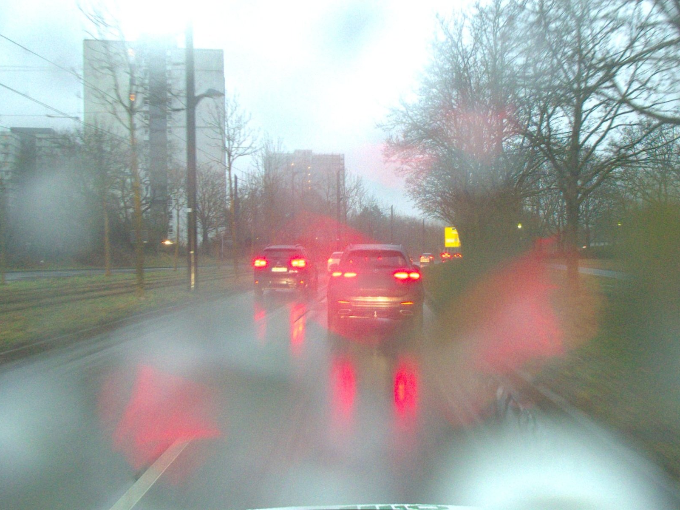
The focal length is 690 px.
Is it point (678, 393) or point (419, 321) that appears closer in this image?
point (678, 393)

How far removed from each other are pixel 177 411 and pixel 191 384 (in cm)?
108

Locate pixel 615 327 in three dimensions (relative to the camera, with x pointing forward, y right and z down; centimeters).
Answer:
(1118, 453, 114)

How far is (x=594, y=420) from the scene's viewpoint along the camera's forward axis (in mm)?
5751

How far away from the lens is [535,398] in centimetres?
712

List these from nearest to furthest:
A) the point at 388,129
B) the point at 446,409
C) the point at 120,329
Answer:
the point at 446,409, the point at 120,329, the point at 388,129

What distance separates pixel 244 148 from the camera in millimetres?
28510

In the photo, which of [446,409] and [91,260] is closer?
[446,409]

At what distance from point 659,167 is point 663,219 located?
45502 mm

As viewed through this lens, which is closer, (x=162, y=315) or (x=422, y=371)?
(x=422, y=371)

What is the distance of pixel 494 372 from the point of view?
867 centimetres

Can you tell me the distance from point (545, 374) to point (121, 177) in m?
35.9

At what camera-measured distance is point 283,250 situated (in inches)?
874

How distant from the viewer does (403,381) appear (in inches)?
478

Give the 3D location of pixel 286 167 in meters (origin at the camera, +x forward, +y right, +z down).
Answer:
(37.80, -2.92, -4.59)

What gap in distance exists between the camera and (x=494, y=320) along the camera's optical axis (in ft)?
43.1

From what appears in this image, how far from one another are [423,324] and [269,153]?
26494 mm

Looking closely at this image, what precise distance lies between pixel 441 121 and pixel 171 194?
2652 centimetres

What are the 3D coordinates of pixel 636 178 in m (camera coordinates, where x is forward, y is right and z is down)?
(22.16, 9.70, -2.38)

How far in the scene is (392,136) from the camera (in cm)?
2998

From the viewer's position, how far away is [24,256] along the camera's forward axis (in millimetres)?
59334

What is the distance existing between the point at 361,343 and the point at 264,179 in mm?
27038

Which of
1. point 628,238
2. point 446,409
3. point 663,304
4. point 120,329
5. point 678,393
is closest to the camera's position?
point 678,393
